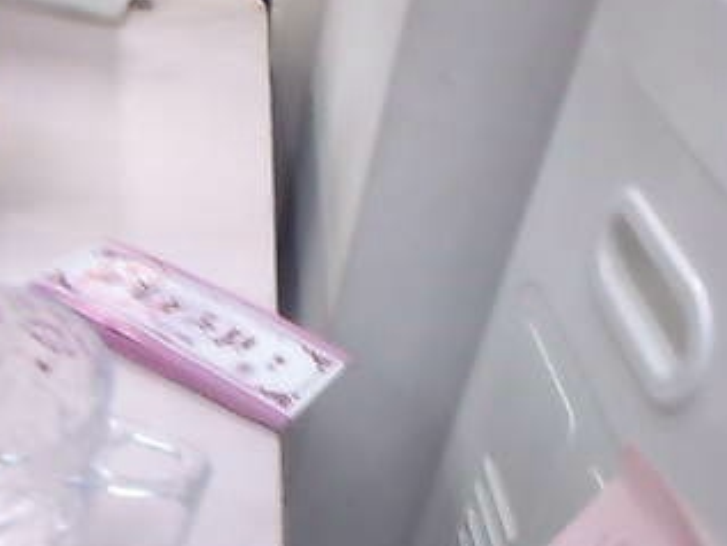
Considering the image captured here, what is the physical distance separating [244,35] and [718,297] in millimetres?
539

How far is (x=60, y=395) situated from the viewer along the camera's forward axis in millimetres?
287

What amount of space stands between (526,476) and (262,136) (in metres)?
0.294

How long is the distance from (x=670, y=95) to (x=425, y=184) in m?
0.161

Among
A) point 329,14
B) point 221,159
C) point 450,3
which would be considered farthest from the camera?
point 329,14

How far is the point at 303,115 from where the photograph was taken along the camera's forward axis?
2.524ft

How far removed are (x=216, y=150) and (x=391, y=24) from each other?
6.78 inches

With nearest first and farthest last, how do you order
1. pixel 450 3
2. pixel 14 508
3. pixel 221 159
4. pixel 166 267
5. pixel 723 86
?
1. pixel 14 508
2. pixel 723 86
3. pixel 450 3
4. pixel 166 267
5. pixel 221 159

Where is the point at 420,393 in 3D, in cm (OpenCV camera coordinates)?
(3.0, 6.2, 53.5)

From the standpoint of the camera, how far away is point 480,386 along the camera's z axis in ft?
1.571

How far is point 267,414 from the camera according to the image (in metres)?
0.407

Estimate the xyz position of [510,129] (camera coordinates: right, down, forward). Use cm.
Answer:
(6.5, -6.3, 45.9)

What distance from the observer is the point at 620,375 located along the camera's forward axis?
0.347 metres

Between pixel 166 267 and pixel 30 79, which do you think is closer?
pixel 166 267

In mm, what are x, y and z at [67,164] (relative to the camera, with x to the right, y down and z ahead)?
(-157, -58, 552)

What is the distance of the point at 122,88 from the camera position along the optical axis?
0.644m

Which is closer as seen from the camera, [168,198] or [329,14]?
[168,198]

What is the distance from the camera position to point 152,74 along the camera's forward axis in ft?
2.199

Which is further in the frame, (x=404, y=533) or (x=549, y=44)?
(x=404, y=533)

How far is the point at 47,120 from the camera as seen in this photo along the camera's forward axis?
1.929 ft

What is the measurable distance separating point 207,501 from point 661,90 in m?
0.209

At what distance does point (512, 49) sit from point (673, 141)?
0.431 feet

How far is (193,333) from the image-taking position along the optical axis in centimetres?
43.7
